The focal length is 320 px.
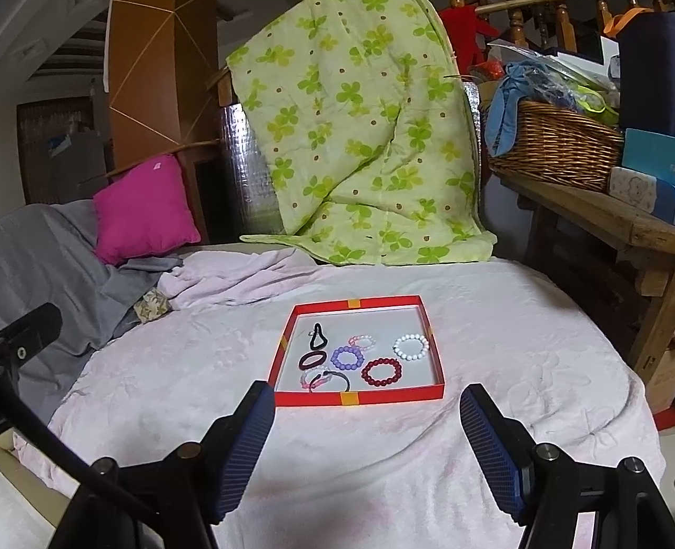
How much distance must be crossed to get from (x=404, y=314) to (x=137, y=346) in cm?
64.6

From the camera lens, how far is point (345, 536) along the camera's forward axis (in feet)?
0.88

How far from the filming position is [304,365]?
533 mm

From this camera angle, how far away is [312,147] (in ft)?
3.64

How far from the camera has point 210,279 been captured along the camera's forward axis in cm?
86.8

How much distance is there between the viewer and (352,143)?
105.9 centimetres

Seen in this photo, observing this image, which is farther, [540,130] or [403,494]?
[540,130]

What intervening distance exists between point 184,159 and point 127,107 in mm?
401

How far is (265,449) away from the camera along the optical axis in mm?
388

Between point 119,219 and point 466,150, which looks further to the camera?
point 466,150

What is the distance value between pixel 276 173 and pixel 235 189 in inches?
9.32

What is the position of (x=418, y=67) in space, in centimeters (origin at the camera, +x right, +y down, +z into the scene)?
(26.3, -73.0, 93.4)

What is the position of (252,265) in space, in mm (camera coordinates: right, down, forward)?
(-236, -27, 874)

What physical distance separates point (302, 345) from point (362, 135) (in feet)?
2.56

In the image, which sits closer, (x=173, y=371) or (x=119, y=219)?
(x=173, y=371)

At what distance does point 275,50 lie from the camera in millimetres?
1028

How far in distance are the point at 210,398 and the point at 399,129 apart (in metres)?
1.02

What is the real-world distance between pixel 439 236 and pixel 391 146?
380mm

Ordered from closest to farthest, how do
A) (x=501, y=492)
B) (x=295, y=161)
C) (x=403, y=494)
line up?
(x=501, y=492)
(x=403, y=494)
(x=295, y=161)

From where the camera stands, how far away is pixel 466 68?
0.92 m

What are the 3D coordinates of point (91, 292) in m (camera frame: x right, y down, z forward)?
(-0.748, 0.037, 0.768)

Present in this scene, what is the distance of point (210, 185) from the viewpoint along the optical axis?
4.008 ft

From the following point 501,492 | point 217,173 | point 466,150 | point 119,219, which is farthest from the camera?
point 217,173
